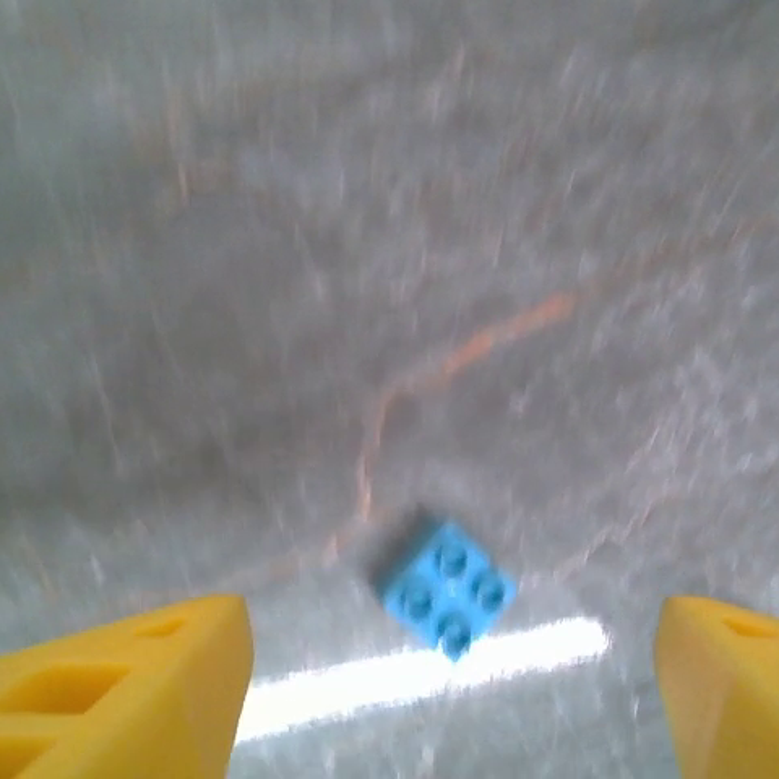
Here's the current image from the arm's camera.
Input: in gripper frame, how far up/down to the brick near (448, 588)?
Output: The up/down offset of the brick near (448, 588) from the tool axis, in the tool frame, is 0.068 m down.
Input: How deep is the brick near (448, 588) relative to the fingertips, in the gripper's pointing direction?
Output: To be level with the brick near (448, 588), the gripper must still advance 0.081 m.
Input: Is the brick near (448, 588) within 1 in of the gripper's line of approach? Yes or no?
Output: No.
